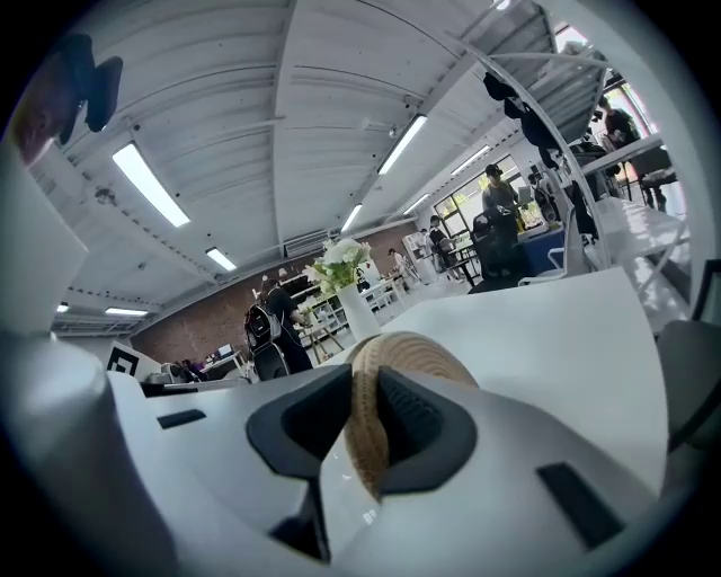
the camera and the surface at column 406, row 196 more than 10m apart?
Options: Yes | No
No
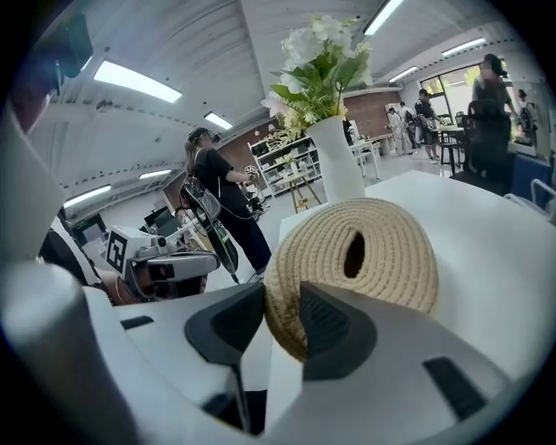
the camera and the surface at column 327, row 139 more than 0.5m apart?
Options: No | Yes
No
